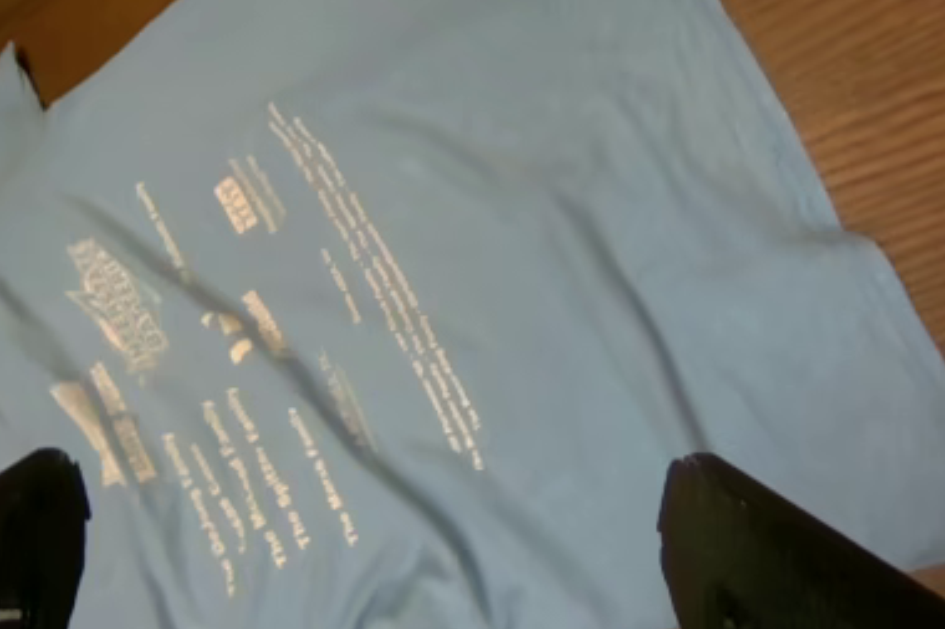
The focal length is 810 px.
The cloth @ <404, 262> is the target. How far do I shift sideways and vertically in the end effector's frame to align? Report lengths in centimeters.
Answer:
2 centimeters right; 17 centimeters down
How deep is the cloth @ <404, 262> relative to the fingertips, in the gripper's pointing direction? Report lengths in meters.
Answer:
0.36 meters
